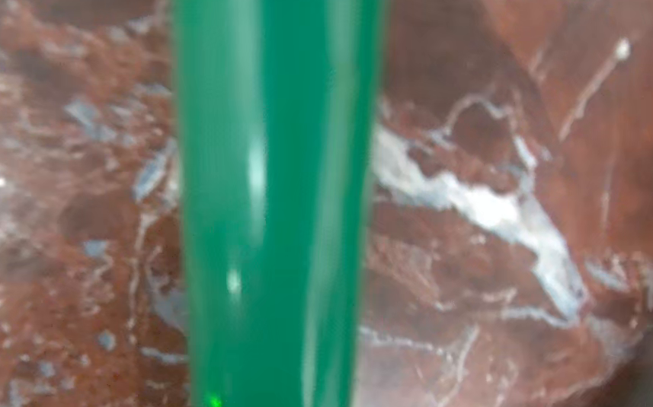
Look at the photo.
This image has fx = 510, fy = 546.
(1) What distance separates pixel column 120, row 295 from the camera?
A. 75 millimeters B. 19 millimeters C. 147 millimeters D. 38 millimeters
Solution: A
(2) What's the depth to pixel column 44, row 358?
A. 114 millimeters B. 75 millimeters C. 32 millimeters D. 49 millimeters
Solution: B
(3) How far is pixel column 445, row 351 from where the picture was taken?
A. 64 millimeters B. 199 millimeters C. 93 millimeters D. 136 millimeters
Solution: C
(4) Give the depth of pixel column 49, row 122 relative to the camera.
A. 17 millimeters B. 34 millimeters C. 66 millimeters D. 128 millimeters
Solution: C
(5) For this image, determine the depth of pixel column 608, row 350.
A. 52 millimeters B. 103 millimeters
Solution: B
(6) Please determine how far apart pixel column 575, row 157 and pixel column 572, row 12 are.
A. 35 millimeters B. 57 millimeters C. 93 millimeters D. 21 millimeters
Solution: D
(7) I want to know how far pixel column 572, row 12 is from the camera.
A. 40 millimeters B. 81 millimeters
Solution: B
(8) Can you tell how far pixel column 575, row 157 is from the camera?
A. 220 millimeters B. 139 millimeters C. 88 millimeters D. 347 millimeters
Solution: C
